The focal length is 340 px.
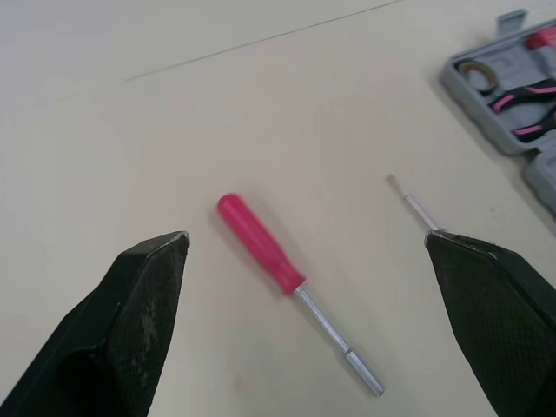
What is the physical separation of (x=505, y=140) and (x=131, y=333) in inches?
13.93

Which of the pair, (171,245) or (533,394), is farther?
(171,245)

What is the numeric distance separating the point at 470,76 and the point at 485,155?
0.295 feet

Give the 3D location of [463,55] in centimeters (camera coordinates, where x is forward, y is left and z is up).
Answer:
(34.8, -19.1, 15.9)

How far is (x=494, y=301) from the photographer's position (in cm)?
7.1

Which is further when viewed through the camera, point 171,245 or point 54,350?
point 171,245

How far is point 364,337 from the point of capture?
0.239 metres

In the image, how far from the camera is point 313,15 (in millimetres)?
375

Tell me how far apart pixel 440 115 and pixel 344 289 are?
201 millimetres

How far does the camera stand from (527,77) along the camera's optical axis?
35.3 centimetres

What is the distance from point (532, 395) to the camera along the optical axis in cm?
6.1

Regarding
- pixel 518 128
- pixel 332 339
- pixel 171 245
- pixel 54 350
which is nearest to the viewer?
pixel 54 350

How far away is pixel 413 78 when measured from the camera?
13.67 inches

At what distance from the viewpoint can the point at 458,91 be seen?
335 millimetres

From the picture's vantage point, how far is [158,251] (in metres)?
0.079

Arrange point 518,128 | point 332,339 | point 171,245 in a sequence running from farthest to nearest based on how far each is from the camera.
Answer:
point 518,128, point 332,339, point 171,245

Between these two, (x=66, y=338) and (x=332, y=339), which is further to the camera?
(x=332, y=339)

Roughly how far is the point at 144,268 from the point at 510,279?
0.243 feet

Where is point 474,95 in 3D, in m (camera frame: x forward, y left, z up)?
(0.325, -0.189, 0.110)

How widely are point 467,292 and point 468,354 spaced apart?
1.5 centimetres

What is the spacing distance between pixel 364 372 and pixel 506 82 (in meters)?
0.320

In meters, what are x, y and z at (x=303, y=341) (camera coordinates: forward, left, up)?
(0.233, -0.017, -0.091)

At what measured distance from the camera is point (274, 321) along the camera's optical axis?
0.236m
